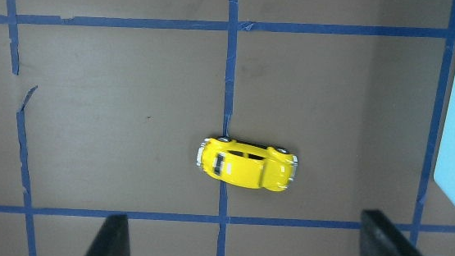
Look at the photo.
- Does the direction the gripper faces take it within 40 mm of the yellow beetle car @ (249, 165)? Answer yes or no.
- No
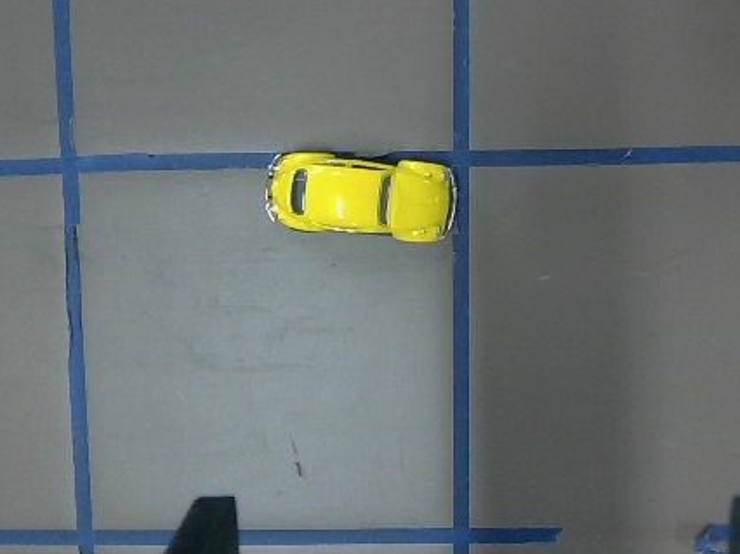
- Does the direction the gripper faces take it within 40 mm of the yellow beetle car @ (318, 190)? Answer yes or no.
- No
